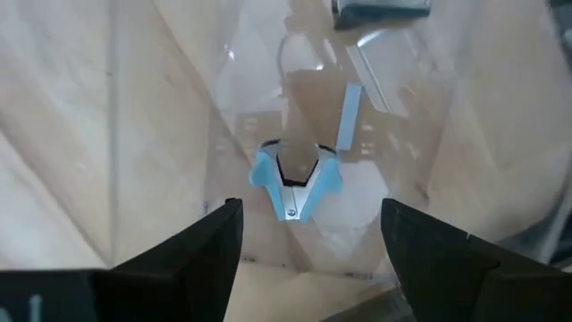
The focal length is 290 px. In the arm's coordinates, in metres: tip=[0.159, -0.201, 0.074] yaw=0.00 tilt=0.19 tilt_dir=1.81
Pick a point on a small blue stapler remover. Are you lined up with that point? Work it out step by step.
Small blue stapler remover: pixel (293, 185)
Where the gripper would land: (311, 179)
Error right in the picture ≈ -0.010 m
Error up in the picture ≈ -0.005 m
Picture right, in the arm's axes = (cos(yaw), sin(yaw)) = (cos(0.00), sin(0.00)) = (1.000, 0.000)
Picture up, in the arm's axes = (-sin(yaw), cos(yaw)) = (0.000, 1.000)
Move = error right × picture right + error up × picture up = -0.010 × (1.000, 0.000) + (-0.005) × (0.000, 1.000) = (-0.010, -0.005) m
New position = tip + move = (0.159, -0.201) + (-0.010, -0.005) = (0.149, -0.206) m
Distance to move = √((-0.010)² + (-0.005)²) = 0.011 m
Lined up (within 0.02 m)? 0.011 < 0.02, so yes
